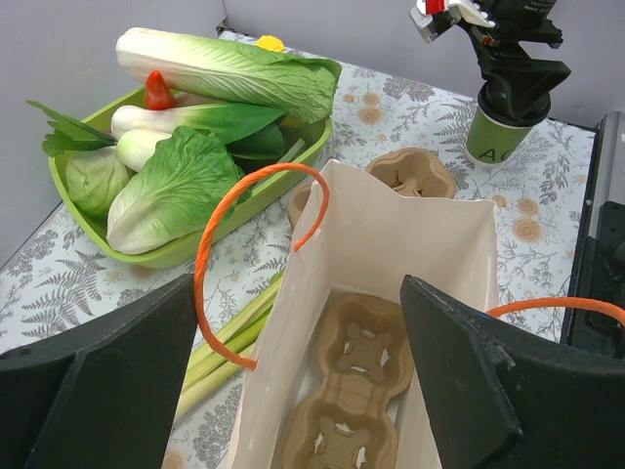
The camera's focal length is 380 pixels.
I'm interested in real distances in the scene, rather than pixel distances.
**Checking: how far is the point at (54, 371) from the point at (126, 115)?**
20.3 inches.

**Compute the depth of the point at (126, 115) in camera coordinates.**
19.8 inches.

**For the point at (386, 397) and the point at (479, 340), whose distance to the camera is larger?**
The point at (386, 397).

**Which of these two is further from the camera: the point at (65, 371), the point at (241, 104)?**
The point at (241, 104).

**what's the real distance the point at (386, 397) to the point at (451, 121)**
18.0 inches.

